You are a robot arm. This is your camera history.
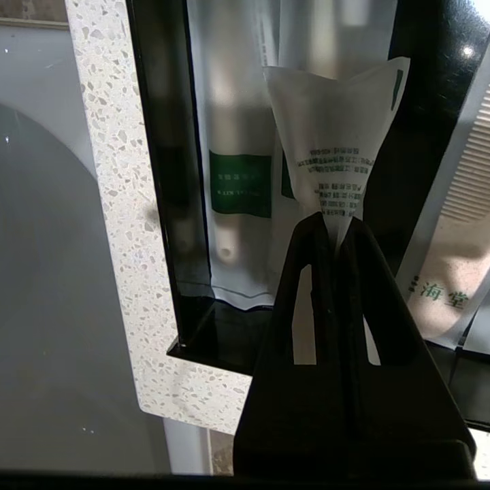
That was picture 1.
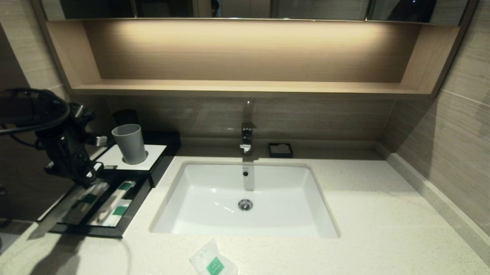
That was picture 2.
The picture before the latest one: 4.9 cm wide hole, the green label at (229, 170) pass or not Yep
